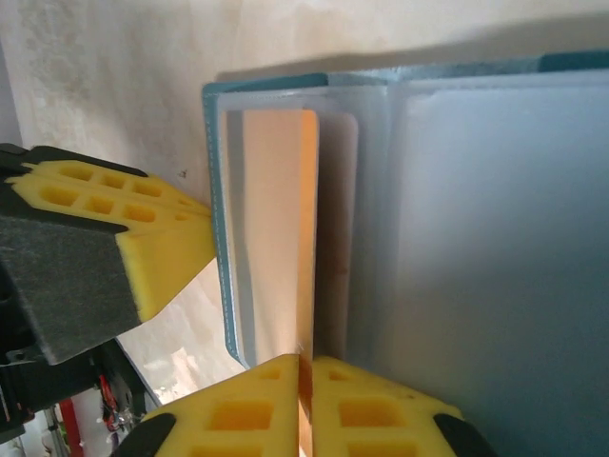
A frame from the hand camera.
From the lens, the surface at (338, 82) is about 8.7 cm away.
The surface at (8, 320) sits 12.0 cm from the camera.
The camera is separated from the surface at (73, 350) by 12.1 cm.
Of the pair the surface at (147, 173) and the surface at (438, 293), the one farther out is the surface at (147, 173).
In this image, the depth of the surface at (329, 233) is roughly 9.2 cm.
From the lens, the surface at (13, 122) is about 47.3 cm away.
